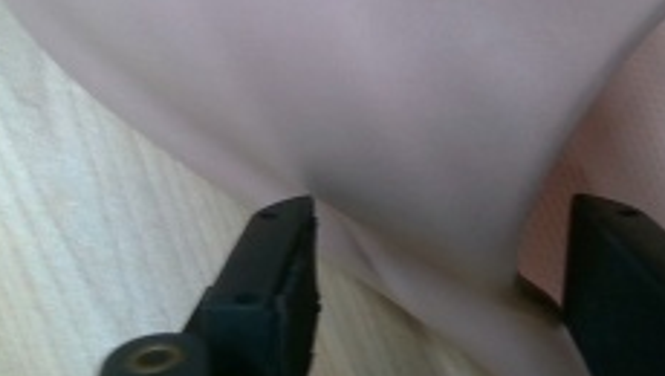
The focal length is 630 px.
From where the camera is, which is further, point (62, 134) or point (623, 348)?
point (62, 134)

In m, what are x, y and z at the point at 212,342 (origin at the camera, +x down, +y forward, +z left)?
(0.017, 0.071, 0.013)

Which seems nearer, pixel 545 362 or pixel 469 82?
pixel 469 82

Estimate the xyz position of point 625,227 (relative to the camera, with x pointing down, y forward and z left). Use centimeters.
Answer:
(0.6, 8.7, -4.2)

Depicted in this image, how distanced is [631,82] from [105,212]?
0.13 m

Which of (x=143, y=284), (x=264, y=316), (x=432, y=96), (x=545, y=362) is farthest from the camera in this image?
(x=143, y=284)

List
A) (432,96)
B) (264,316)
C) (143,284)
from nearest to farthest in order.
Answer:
(264,316)
(432,96)
(143,284)

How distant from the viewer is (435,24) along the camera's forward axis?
9.1 centimetres

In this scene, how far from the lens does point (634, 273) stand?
0.08 m

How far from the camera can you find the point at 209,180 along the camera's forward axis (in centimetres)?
14.3

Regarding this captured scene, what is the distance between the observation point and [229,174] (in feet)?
0.45

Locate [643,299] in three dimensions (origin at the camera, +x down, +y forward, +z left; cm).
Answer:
(1.4, 7.4, -3.8)

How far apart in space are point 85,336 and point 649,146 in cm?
13.6

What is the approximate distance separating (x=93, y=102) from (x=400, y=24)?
8.3cm

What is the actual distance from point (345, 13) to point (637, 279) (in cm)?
5.5

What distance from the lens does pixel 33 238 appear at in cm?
14.2

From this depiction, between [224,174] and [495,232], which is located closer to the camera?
[495,232]

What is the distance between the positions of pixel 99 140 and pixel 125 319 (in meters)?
0.04

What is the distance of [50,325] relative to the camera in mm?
141

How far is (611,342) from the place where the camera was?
82 millimetres

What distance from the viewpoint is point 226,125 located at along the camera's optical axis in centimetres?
11.7

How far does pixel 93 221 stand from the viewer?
5.65 inches
